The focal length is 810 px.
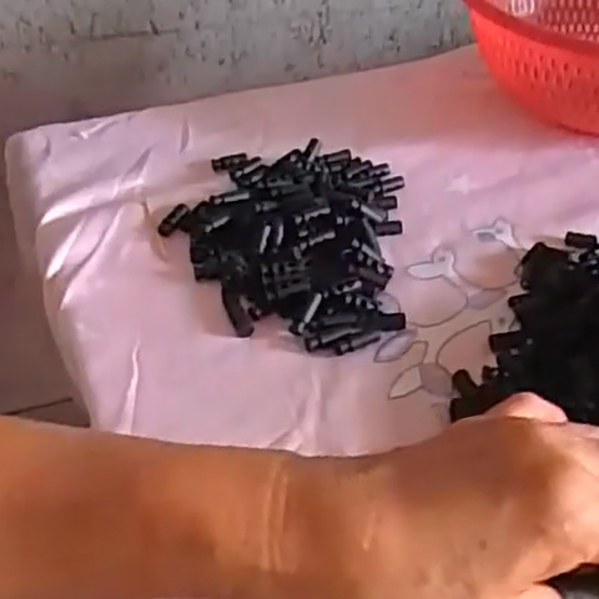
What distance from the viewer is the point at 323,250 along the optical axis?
0.465 m

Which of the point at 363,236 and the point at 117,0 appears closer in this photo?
the point at 363,236

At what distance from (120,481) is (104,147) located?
364 mm

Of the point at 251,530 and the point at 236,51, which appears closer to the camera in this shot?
the point at 251,530

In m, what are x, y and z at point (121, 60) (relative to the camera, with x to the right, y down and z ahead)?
(-0.184, -0.248, 0.840)

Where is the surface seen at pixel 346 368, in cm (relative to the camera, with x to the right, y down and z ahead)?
(2.4, 3.5, 41.4)

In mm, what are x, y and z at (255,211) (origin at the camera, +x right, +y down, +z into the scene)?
(-26, -53, 487)

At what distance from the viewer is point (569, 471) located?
0.235 metres

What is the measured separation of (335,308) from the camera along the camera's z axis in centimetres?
43.3

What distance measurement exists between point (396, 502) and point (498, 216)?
30.8 centimetres

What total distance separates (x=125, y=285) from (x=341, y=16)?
549 millimetres

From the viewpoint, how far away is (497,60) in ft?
1.901

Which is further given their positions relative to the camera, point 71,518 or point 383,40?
point 383,40

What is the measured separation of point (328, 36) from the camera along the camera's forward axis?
904 millimetres

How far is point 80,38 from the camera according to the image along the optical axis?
812 mm

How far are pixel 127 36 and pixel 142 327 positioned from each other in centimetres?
48.9

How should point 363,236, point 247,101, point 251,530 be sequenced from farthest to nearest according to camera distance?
point 247,101 > point 363,236 > point 251,530

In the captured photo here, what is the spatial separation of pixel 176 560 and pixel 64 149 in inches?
15.37

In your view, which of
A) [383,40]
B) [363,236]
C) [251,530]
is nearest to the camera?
[251,530]

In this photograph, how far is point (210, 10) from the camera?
2.745 feet

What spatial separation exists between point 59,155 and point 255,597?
398mm

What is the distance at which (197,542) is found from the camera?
0.784 ft

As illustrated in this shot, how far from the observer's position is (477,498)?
0.236m
